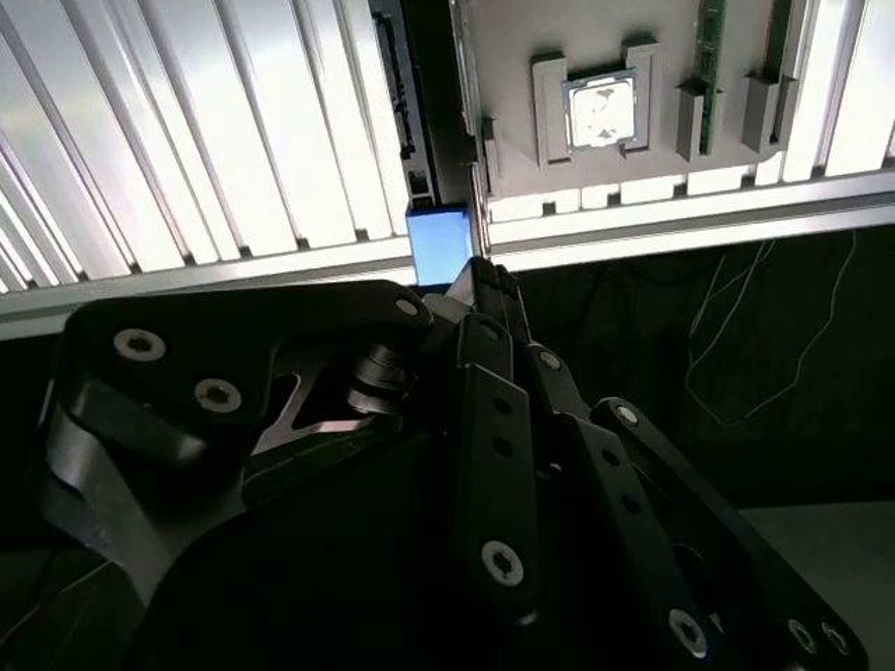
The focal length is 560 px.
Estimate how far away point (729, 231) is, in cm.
34.4
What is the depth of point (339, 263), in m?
0.37
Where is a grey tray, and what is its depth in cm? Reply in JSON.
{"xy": [516, 168], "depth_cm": 32.0}
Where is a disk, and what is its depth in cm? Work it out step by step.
Location: (437, 242)
Endpoints: (411, 249), (470, 242)
Size in pixels = √((470 - 411)² + (249 - 242)²) = 59 px
Real size ≈ 2.0 cm
Distance = focal length × real size / size in pixels = 560 × 2.0 / 59 = 19.0 cm
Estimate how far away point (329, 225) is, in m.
0.35
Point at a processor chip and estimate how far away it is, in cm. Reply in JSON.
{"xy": [602, 112], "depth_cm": 28.9}
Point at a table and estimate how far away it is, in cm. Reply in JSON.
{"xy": [210, 140], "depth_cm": 32.2}
